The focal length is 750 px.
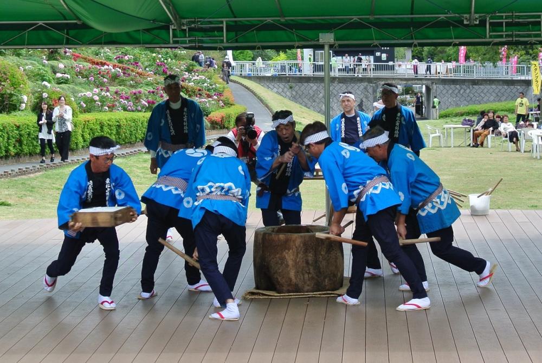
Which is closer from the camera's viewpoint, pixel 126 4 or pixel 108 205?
pixel 108 205

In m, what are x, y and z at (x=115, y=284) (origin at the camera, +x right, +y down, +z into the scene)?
(-1.37, 0.90, 6.58)

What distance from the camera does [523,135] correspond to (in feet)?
68.0

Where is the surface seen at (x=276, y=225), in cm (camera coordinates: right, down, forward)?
(4, 38, 643)

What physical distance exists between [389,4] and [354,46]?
35.0 inches

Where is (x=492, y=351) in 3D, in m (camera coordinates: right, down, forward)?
(1.35, 1.03, 4.55)

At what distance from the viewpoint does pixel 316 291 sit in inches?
235

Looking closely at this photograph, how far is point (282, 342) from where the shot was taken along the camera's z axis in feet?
15.9

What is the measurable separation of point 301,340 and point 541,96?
29.2 metres

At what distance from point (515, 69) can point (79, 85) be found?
86.9 ft

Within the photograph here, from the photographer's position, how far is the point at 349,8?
8.05 metres

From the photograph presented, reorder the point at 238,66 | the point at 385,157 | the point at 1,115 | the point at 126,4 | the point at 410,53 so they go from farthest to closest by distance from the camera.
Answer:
the point at 410,53
the point at 238,66
the point at 1,115
the point at 126,4
the point at 385,157

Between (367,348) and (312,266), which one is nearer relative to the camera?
(367,348)

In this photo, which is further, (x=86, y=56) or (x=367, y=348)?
(x=86, y=56)

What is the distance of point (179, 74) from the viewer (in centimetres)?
2956

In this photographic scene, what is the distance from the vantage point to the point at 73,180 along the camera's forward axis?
5488 millimetres

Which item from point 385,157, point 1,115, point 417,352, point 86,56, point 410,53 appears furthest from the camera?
point 410,53

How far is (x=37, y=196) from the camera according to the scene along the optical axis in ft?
42.9

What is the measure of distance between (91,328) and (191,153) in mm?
1524

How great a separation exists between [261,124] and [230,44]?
1842 cm

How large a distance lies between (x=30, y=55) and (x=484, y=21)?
63.3ft

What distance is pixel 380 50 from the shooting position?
50.9 m

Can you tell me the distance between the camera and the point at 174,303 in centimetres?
593
